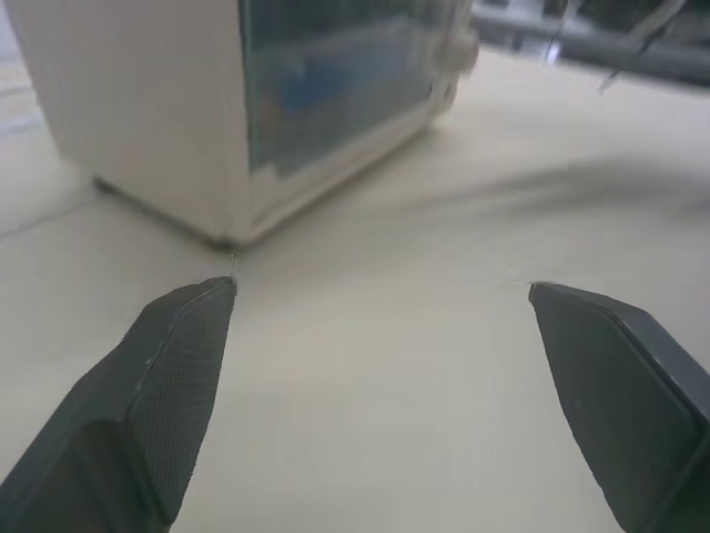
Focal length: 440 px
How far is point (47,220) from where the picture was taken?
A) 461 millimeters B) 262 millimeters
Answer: B
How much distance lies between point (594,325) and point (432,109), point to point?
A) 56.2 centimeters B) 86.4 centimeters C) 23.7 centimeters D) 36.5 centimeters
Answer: D
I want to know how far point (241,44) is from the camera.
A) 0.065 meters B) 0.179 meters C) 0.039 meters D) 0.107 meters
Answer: B
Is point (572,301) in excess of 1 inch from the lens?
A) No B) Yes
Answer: B
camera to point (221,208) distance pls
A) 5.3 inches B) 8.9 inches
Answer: B
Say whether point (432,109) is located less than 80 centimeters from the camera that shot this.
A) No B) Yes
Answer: B
